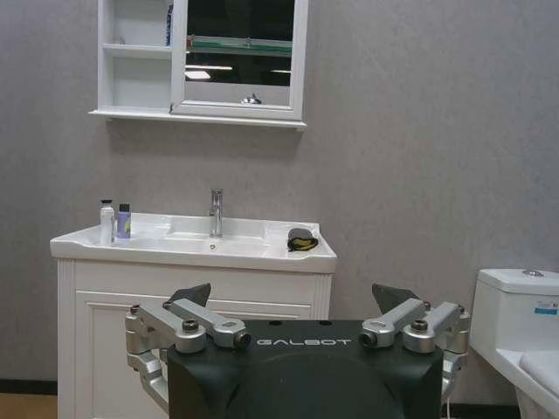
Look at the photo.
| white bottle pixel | (106, 223) |
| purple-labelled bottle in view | Yep. |
